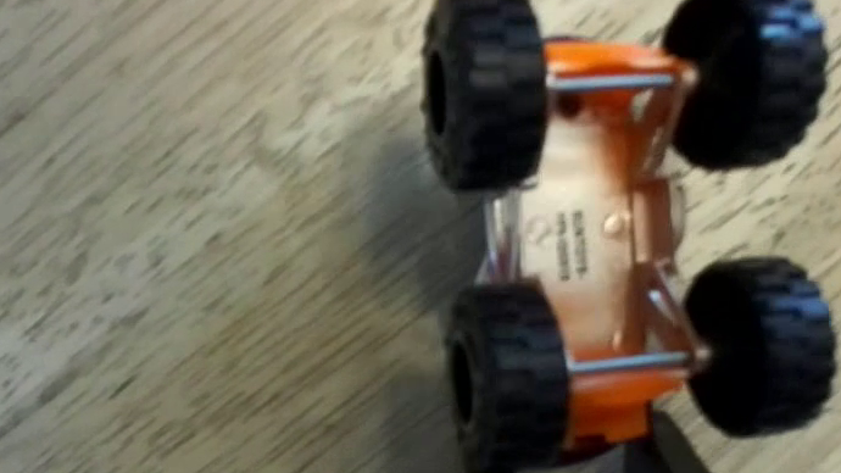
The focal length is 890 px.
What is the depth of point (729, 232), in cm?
16.7
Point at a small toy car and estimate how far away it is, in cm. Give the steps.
Position in the image: (640, 339)
Edges: (624, 44), (636, 438)
Size in the image = √((636 − 624)² + (438 − 44)²) = 394 px
Actual size ≈ 5.9 cm
Depth = focal length × actual size ÷ size in the image = 890 × 5.9 ÷ 394 = 13.3 cm
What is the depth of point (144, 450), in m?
0.168
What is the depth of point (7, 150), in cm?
15.7
